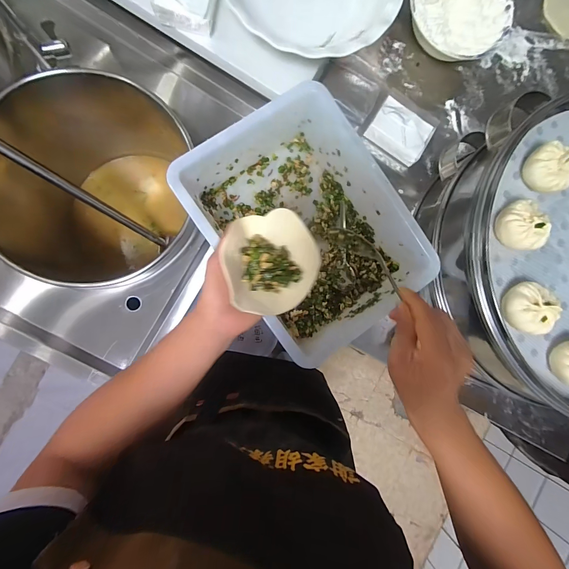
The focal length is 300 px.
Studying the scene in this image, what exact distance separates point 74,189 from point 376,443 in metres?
1.426

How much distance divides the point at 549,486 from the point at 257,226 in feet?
4.660

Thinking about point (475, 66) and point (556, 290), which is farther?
point (475, 66)

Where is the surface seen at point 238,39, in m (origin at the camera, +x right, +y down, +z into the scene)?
(-0.076, -0.405, 0.499)

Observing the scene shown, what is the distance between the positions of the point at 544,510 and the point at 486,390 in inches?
35.68

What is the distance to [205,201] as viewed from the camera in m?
0.527

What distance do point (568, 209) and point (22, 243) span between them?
1028 millimetres

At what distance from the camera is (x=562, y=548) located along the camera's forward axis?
978 millimetres

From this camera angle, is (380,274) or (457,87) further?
(457,87)

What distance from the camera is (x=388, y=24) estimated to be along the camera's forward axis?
46.8 centimetres

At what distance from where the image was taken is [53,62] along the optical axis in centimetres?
53.5

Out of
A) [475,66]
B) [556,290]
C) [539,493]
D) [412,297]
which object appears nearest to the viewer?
[412,297]

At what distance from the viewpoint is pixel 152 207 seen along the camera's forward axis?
77.7cm

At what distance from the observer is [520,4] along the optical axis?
24.86 inches

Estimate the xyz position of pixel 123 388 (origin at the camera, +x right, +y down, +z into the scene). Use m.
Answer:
(-0.165, 0.106, 0.308)

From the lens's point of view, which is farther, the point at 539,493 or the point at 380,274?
the point at 539,493

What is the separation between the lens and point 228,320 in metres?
0.343

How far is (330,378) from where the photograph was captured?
4.381 ft

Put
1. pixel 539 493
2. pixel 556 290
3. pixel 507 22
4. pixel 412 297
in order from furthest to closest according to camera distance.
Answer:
pixel 539 493 → pixel 507 22 → pixel 556 290 → pixel 412 297

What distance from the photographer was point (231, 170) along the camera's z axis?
1.725 feet

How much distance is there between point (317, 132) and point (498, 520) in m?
0.555

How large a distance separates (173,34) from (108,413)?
1.892 ft

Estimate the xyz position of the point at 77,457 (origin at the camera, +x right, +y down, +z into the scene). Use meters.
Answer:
(-0.183, 0.153, 0.267)
